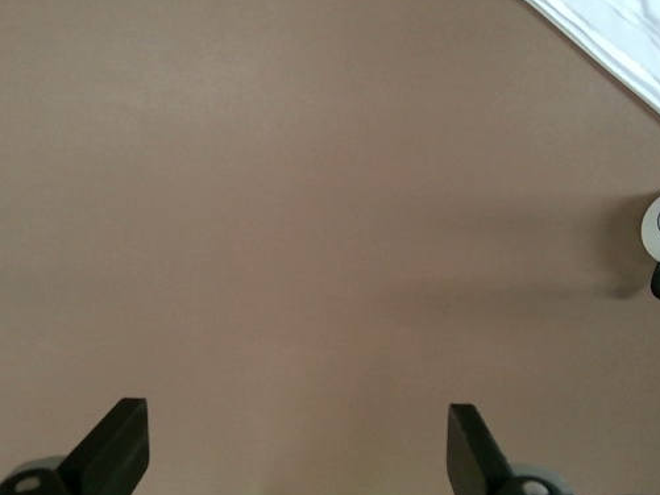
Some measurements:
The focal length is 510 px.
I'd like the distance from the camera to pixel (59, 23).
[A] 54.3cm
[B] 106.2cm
[A] 54.3cm
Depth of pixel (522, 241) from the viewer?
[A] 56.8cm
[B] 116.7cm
[A] 56.8cm
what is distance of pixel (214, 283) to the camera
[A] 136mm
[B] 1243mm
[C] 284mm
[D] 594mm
[D] 594mm
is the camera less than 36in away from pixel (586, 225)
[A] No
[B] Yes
[B] Yes
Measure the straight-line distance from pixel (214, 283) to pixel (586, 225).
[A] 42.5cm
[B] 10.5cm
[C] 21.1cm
[A] 42.5cm
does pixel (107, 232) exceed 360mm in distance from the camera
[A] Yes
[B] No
[A] Yes
